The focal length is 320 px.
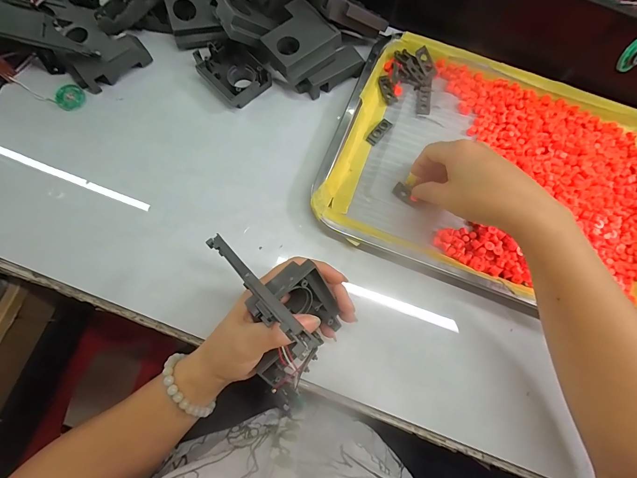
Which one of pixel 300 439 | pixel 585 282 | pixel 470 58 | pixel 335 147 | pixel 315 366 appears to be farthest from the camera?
pixel 470 58

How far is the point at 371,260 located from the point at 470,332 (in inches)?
4.67

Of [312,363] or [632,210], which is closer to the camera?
[312,363]

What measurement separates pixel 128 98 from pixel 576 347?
48.3 cm

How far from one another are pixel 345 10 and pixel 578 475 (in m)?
0.485

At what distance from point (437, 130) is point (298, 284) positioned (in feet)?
0.822

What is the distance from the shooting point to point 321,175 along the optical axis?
325 mm

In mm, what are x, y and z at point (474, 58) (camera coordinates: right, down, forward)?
(182, -210, 372)

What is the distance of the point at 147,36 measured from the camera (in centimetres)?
38.8

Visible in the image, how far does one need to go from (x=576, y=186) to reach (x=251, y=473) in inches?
15.14

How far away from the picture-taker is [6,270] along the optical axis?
0.314 meters

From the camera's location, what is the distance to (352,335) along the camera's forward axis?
30.5 centimetres

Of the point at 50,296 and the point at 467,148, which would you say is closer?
the point at 467,148

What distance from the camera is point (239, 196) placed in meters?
0.336

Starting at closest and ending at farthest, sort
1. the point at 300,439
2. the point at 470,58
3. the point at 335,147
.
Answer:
the point at 300,439, the point at 335,147, the point at 470,58

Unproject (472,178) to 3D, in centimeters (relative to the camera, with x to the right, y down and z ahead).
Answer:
(12.2, -4.8, 25.4)

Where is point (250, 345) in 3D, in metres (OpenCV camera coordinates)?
(-0.047, 0.073, 0.220)

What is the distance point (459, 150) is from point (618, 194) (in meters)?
0.213

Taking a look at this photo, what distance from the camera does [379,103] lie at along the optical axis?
372 millimetres

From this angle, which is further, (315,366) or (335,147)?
(335,147)

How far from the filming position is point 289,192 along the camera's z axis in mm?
337

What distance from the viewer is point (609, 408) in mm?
211

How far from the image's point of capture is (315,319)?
22.1cm
